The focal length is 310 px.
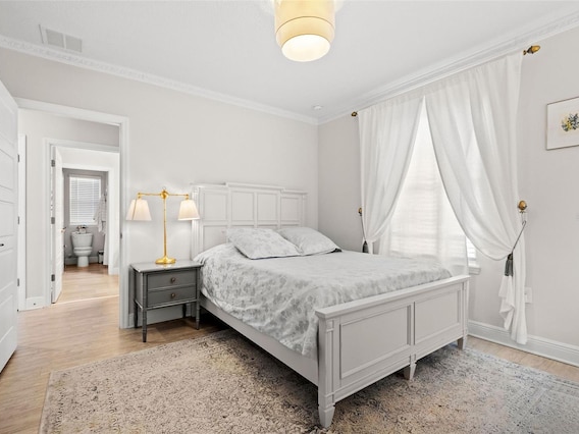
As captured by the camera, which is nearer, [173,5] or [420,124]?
[173,5]

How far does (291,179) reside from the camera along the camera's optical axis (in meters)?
4.55

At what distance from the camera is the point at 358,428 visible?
5.50 feet

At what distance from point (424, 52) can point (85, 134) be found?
4349 millimetres

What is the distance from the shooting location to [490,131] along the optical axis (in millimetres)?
2733

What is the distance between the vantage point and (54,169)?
4097 millimetres

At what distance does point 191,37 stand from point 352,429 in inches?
124

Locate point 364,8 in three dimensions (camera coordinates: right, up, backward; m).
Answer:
(0.56, 1.56, -2.30)

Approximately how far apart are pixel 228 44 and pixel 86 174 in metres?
6.44

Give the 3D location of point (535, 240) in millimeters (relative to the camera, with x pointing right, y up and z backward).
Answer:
(2062, -200, -2577)

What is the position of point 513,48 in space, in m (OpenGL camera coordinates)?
(1.95, 1.47, -2.67)

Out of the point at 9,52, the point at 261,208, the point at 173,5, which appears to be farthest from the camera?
the point at 261,208

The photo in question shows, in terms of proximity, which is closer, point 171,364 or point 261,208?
point 171,364

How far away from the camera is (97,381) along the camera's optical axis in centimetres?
214

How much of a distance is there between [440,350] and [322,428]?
1.52 m

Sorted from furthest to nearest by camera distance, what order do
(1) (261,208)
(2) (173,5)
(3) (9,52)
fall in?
(1) (261,208) → (3) (9,52) → (2) (173,5)

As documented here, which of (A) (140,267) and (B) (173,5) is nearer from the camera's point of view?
(B) (173,5)

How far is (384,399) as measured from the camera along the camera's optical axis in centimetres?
195

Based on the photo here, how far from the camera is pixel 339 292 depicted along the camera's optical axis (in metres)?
1.89

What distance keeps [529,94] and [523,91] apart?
0.19ft

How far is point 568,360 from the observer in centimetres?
242

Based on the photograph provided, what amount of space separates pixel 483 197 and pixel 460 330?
1.20 meters

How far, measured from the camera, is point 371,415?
179 centimetres
